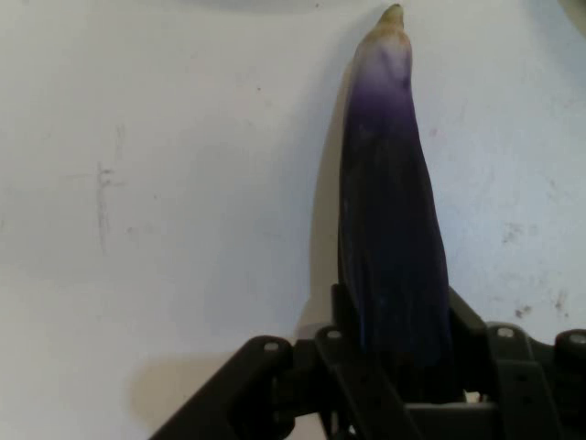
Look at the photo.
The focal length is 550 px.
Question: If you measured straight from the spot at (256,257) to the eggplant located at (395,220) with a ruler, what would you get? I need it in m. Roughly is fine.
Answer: ~0.09 meters

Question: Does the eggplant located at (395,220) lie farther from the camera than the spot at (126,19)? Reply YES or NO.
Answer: NO

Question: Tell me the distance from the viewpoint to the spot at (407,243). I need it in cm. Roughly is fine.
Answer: ~16 centimeters

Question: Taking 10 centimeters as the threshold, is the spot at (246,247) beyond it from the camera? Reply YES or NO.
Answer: YES

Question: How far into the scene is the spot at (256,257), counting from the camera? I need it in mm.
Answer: ~245 millimeters

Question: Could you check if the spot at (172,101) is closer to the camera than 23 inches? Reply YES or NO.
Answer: YES

